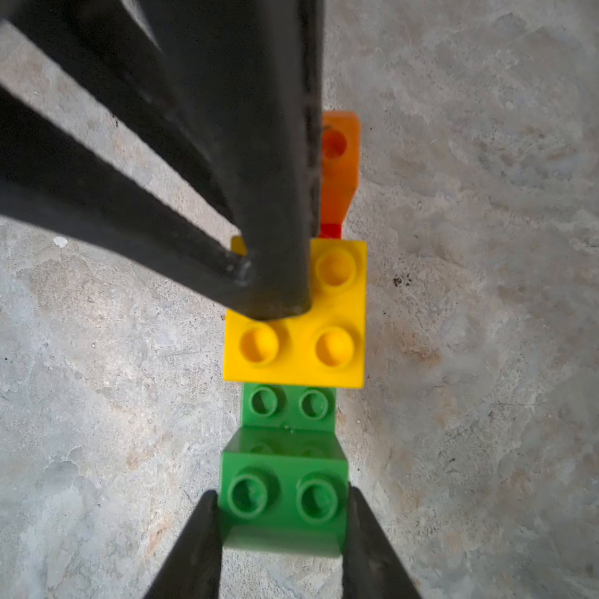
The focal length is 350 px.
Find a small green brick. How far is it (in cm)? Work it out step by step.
Location: (284, 471)
Opposite edges: (220, 486), (348, 495)
Apparent size = sqrt((348 - 220)^2 + (495 - 486)^2) = 128 px
Real size ≈ 3.1 cm
Distance = focal length * real size / apparent size = 350 * 3.1 / 128 = 8.5 cm
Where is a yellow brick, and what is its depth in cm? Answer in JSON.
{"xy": [308, 349], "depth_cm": 8.7}
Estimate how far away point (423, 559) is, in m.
0.199
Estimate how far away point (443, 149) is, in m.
0.233
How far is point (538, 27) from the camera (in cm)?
24.3
